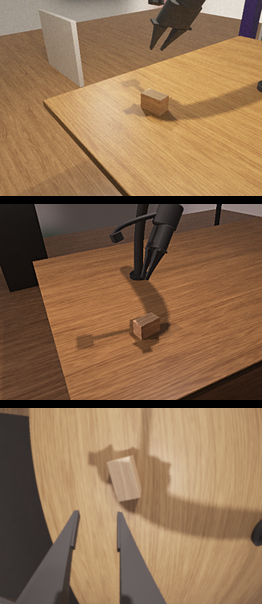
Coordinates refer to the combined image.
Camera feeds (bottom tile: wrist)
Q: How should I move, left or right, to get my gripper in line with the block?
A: right
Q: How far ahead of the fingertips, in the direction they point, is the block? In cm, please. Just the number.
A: 12.1
